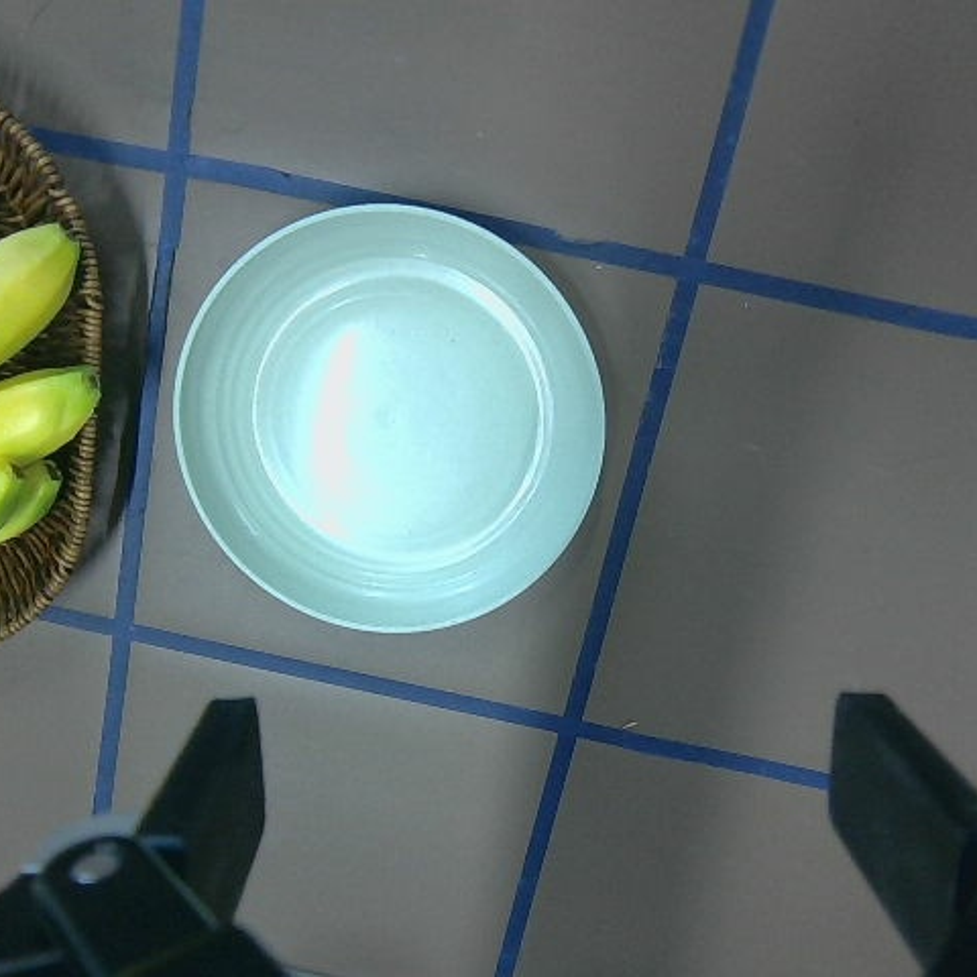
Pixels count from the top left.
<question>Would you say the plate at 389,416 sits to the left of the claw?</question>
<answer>yep</answer>
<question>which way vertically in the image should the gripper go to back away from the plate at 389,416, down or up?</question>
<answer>down</answer>
